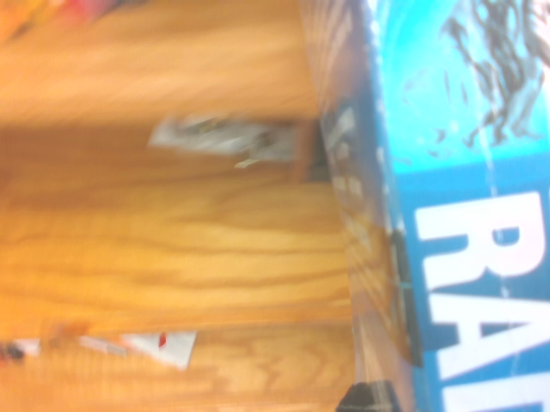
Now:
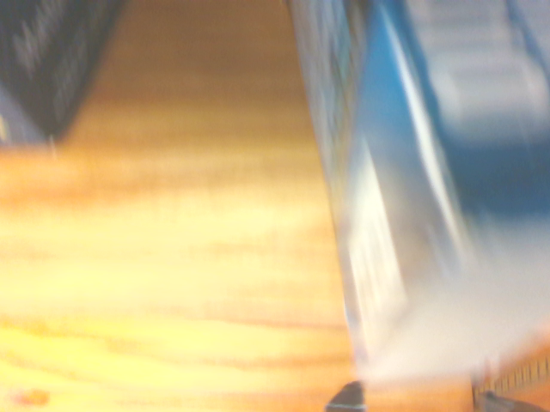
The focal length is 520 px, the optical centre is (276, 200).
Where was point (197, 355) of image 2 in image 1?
[226, 273]
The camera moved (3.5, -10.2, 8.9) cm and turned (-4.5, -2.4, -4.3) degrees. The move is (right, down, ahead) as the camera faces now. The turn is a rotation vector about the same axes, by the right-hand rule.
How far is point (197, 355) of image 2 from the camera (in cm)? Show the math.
Same point in image 1: (226, 273)
Lens distortion: small
Corrected for the turn = (226, 273) rotated by (4.5, 2.4, 4.3) degrees = (244, 228)
Shift in y = 228 − 355 = -127 px
Pixels from centre = 228 − 200 = 28 px
Depth = (focal length × move down − pixels from centre × move ahead) / shift = (520 × (-10.2) − 28 × 8.9) / (-127) = (-5304 − 249.2) / (-127) = -5553.2 / (-127) = 43.7 cm
